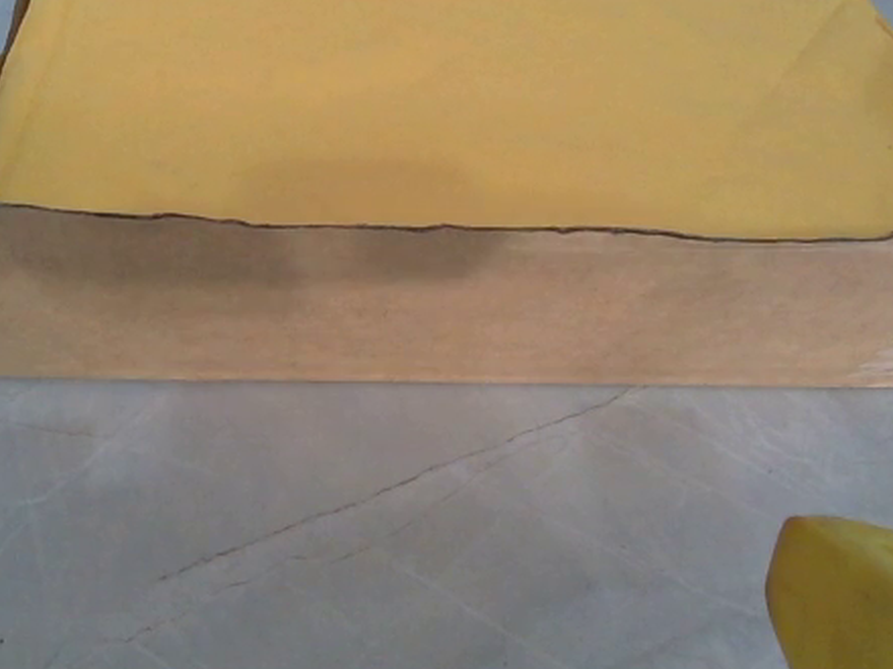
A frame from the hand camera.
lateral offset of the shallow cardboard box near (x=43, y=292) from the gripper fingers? Left: 5.2 centimeters.
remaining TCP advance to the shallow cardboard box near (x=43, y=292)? ~4.7 centimeters.
